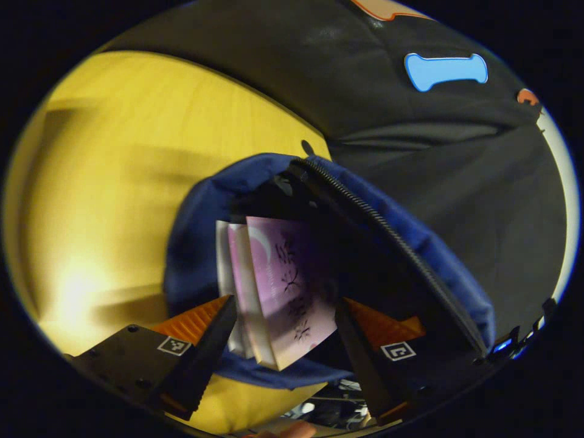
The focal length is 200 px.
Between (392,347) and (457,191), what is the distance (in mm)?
567

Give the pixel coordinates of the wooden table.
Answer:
(107, 182)

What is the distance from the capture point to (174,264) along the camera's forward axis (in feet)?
0.48

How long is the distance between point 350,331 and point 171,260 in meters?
0.16

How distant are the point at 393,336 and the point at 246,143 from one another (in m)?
0.33

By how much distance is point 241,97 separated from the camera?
301 mm

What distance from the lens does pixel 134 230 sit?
0.14 metres

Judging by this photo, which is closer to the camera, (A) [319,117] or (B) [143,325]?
(B) [143,325]

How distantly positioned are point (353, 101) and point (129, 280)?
55.6 cm

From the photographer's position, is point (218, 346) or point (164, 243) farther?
point (164, 243)

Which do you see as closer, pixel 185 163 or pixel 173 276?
pixel 173 276

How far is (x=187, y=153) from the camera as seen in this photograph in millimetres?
204

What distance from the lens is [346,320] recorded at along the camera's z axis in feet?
0.34

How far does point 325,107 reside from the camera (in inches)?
16.33

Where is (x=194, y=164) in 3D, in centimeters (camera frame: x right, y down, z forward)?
(-11.9, -7.6, 20.9)

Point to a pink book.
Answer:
(290, 280)

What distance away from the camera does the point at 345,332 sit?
0.10 meters

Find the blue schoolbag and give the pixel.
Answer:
(193,243)

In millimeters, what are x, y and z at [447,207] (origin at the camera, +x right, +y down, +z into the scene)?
(479, -45, 460)

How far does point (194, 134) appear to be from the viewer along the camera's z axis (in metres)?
0.21
